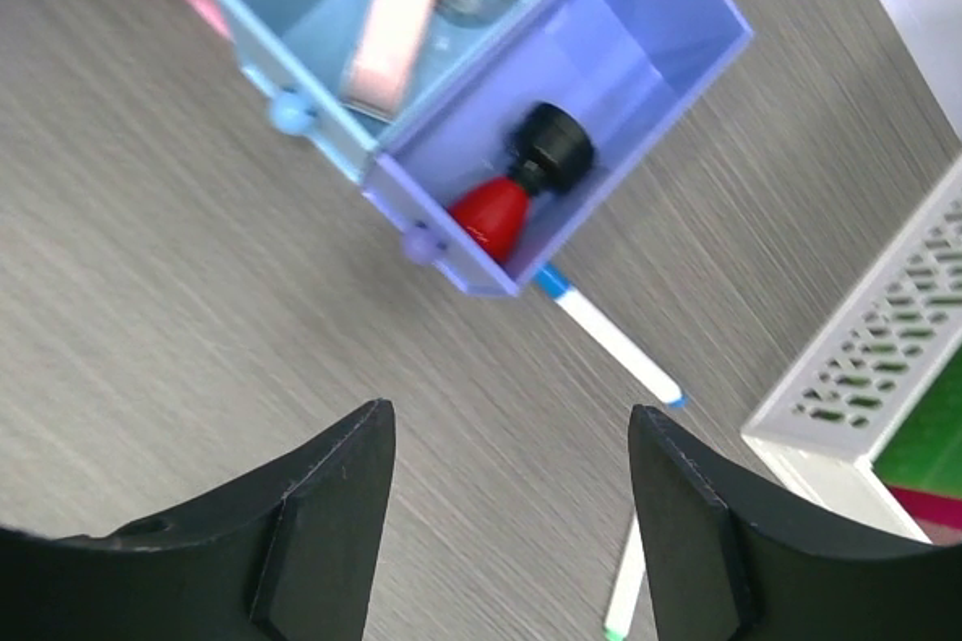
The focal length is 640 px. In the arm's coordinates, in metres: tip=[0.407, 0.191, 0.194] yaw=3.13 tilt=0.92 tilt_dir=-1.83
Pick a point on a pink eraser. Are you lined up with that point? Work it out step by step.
Pink eraser: at (390, 34)
Spot straight below the gripper: (405, 377)
Offset right in the picture ≈ -0.015 m
Offset up in the picture ≈ 0.147 m
Picture right, in the arm's axes = (cos(yaw), sin(yaw)) = (cos(3.13), sin(3.13)) = (-1.000, 0.012)
Picture up, in the arm's axes = (-sin(yaw), cos(yaw)) = (-0.012, -1.000)
Move = offset right × picture right + offset up × picture up = -0.015 × (-1.000, 0.012) + 0.147 × (-0.012, -1.000) = (0.013, -0.147) m
New position = tip + move = (0.407, 0.191) + (0.013, -0.147) = (0.420, 0.044) m
Length of the move = √(0.013² + (-0.147)²) = 0.148 m
Lined up (within 0.02 m)? 0.148 ≥ 0.02, so no
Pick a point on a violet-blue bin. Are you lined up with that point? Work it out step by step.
Violet-blue bin: at (682, 18)
Spot straight below the gripper: (405, 377)
Offset right in the picture ≈ 0.122 m
Offset up in the picture ≈ 0.174 m
Picture right, in the arm's axes = (cos(yaw), sin(yaw)) = (cos(3.13), sin(3.13)) = (-1.000, 0.012)
Picture up, in the arm's axes = (-sin(yaw), cos(yaw)) = (-0.012, -1.000)
Move = offset right × picture right + offset up × picture up = 0.122 × (-1.000, 0.012) + 0.174 × (-0.012, -1.000) = (-0.124, -0.173) m
New position = tip + move = (0.407, 0.191) + (-0.124, -0.173) = (0.283, 0.018) m
Length of the move = √((-0.124)² + (-0.173)²) = 0.213 m
Lined up (within 0.02 m)? 0.213 ≥ 0.02, so no
